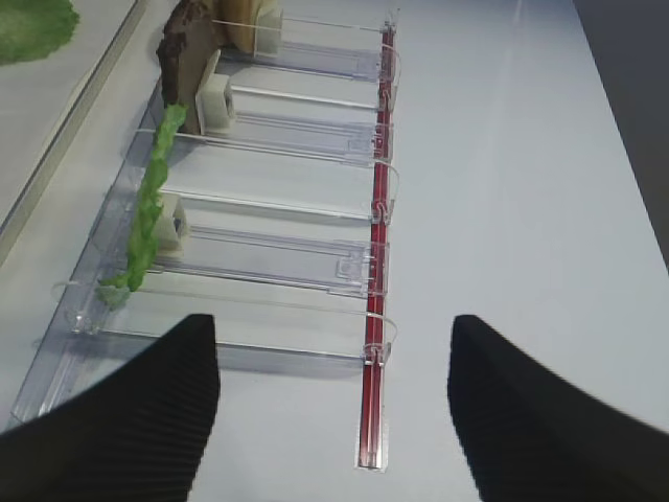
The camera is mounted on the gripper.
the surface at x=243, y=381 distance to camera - 28.4 cm
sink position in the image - no sink visible
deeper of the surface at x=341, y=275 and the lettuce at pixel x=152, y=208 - the surface at x=341, y=275
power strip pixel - not in view
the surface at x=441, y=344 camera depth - 30.8 cm
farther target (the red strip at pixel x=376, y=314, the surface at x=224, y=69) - the surface at x=224, y=69
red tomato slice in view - no
